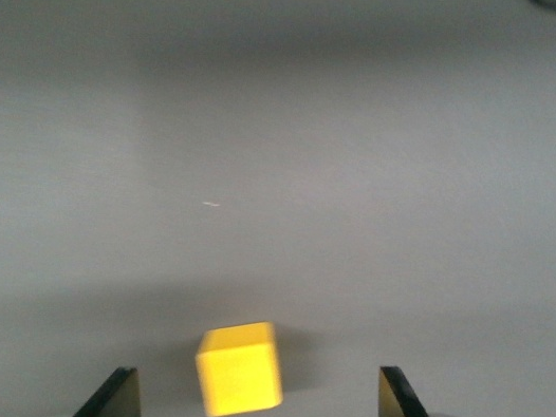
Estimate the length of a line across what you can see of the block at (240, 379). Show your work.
True size ≈ 6.6 cm
Edges: (232, 326), (245, 411)
Size in the image = √((245 - 232)² + (411 - 326)²) = 86 px
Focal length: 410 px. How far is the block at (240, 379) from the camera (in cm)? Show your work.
Depth = focal length × true size / size in the image = 410 × 6.6 / 86 = 31.5 cm
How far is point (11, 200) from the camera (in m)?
0.32
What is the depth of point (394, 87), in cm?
32.3
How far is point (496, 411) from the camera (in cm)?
36.0
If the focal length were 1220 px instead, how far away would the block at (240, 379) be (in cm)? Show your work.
Depth = focal length × true size / size in the image = 1220 × 6.6 / 86 = 93.6 cm
